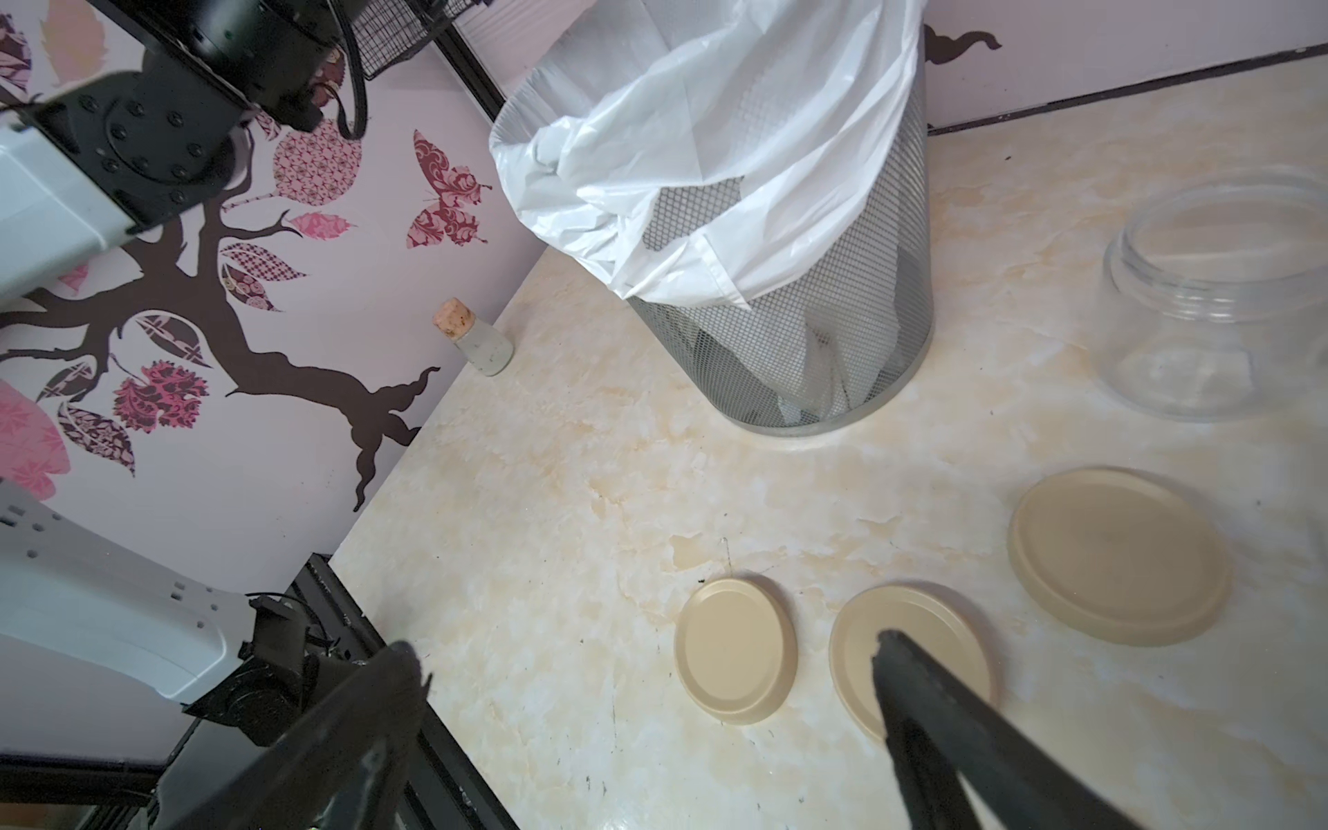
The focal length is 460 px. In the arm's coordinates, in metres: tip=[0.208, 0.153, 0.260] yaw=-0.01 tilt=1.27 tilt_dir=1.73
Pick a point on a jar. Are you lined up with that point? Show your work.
Jar: pixel (1196, 344)
Spot straight below the gripper: (880, 799)
Offset right in the picture: about 0.221 m
Offset up in the picture: about 0.160 m
Picture right, in the arm's axes = (cos(yaw), sin(yaw)) = (cos(-0.01), sin(-0.01)) = (1.000, -0.010)
Picture up, in the arm's axes = (-sin(yaw), cos(yaw)) = (0.010, 1.000)
Move = offset right * picture right + offset up * picture up = 0.221 * (1.000, -0.010) + 0.160 * (0.010, 1.000) = (0.223, 0.158) m
Target = tip + move = (0.208, 0.153) + (0.223, 0.158) = (0.431, 0.311) m
Distance to move = sqrt(0.223^2 + 0.158^2) = 0.273 m
Lined up (within 0.02 m)? 0.273 >= 0.02, so no
